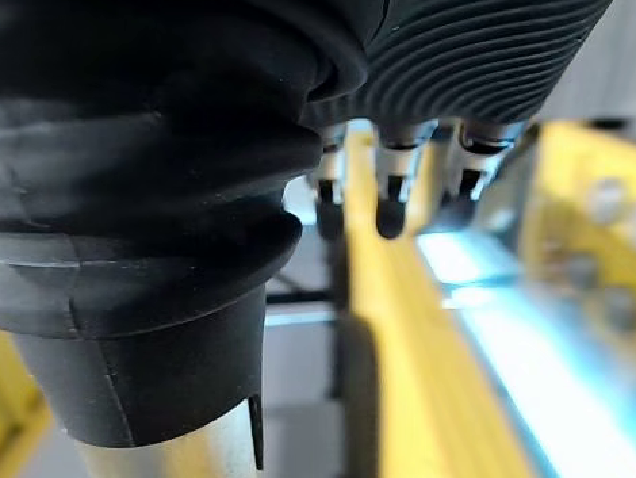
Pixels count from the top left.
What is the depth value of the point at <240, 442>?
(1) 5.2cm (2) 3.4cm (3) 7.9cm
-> (3) 7.9cm
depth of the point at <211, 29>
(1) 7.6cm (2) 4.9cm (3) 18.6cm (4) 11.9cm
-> (2) 4.9cm
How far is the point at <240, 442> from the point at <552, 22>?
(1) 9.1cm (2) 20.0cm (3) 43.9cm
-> (1) 9.1cm
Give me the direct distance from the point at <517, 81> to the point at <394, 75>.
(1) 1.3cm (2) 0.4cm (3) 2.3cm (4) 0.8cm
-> (3) 2.3cm
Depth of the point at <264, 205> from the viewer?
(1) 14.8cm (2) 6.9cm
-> (2) 6.9cm
